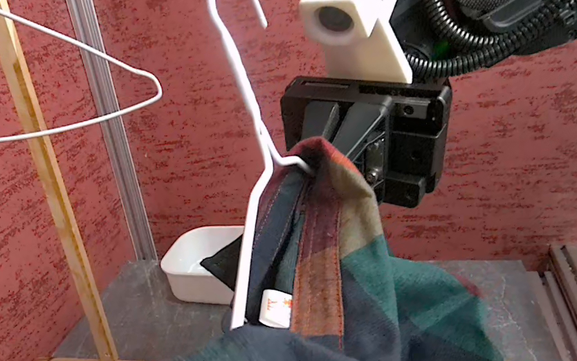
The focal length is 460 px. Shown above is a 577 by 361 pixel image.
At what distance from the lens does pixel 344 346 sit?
0.605 ft

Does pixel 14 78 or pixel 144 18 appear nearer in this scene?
pixel 14 78

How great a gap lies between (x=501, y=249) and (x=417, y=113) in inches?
24.95

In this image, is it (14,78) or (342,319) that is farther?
(14,78)

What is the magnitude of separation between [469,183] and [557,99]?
149 mm

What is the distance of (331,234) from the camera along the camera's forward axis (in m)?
0.23

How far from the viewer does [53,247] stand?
0.70m

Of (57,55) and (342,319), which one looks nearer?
(342,319)

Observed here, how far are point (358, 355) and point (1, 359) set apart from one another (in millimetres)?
615

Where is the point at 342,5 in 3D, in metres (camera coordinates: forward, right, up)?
(0.263, 0.022, 0.079)

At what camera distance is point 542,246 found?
33.48 inches

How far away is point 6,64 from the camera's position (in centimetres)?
46.4

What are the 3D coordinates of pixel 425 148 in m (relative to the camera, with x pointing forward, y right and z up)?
(0.316, 0.078, 0.015)

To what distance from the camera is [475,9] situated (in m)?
0.35

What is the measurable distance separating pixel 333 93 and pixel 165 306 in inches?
22.84

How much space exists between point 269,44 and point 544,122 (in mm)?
412

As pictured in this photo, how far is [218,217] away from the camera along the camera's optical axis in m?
0.94

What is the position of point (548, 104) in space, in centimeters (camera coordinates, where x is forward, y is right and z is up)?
(77.8, 34.7, 8.8)

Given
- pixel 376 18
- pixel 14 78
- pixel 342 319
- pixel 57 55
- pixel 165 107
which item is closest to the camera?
pixel 342 319

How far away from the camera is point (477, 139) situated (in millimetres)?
809

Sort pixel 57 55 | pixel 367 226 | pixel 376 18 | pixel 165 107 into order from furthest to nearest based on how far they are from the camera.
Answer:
pixel 165 107
pixel 57 55
pixel 376 18
pixel 367 226

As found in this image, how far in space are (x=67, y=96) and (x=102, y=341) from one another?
16.37 inches

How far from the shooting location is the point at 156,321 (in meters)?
0.74
